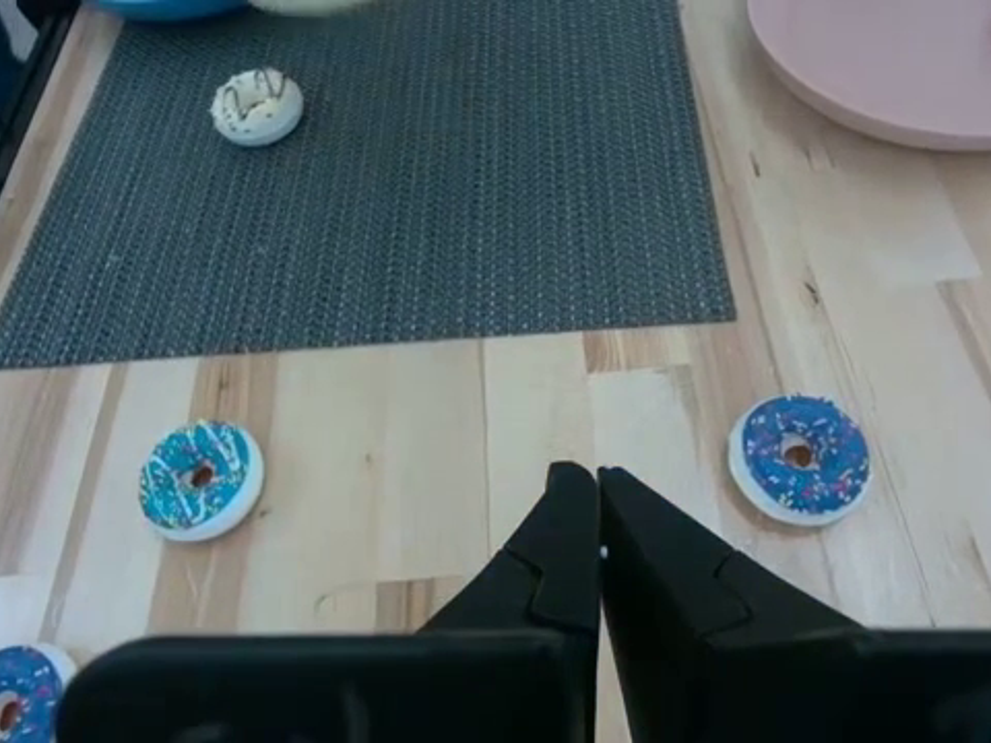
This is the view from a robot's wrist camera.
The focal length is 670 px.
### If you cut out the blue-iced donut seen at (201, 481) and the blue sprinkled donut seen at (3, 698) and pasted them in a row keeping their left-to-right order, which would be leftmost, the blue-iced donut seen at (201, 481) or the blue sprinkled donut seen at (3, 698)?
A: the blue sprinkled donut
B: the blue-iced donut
A

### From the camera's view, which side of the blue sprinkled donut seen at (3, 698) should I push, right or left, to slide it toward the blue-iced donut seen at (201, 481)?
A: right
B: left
B

